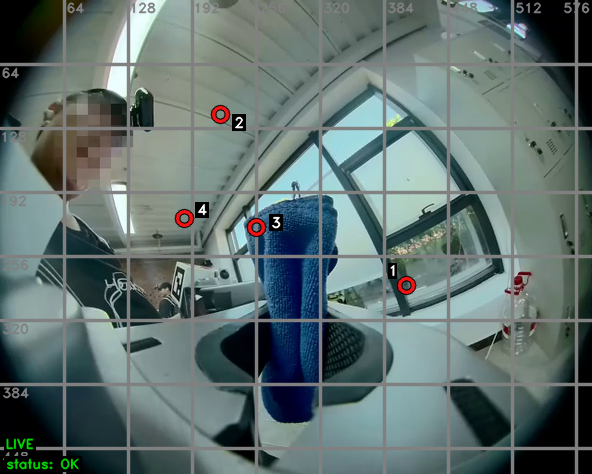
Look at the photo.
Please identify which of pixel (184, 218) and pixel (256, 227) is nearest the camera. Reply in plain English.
Depth-wise, of pixel (184, 218) and pixel (256, 227), the nearer is pixel (256, 227).
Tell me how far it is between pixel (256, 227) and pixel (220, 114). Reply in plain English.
As the crow flies, pixel (256, 227) to pixel (220, 114) is 2000 mm.
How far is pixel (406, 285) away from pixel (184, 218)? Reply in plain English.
The Euclidean distance from pixel (406, 285) to pixel (184, 218) measures 3806 mm.
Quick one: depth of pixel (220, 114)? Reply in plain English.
Along the camera's viewing axis, pixel (220, 114) is 1219 mm out.
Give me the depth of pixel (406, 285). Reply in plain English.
From the lens, pixel (406, 285) is about 1083 mm away.
